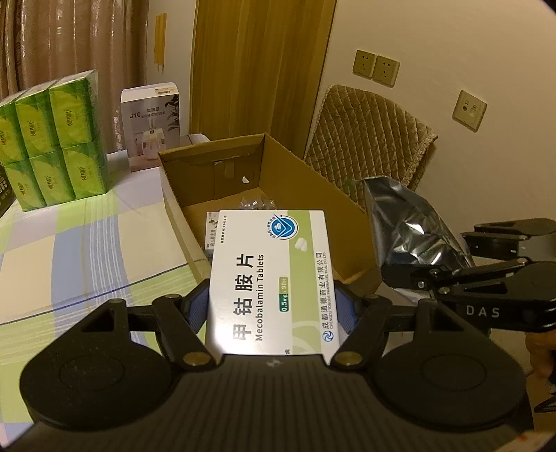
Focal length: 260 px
The camera is separated from the open cardboard box @ [313, 177] by 0.402 meters.
From where the picture was taken, the checked tablecloth @ [80, 250] is about 0.366 meters away.
Seen from the camera, the white humidifier box @ [153, 125] lies at a depth of 0.509 meters.
The picture puts the pouch @ [410, 226] at a depth of 0.161 meters.
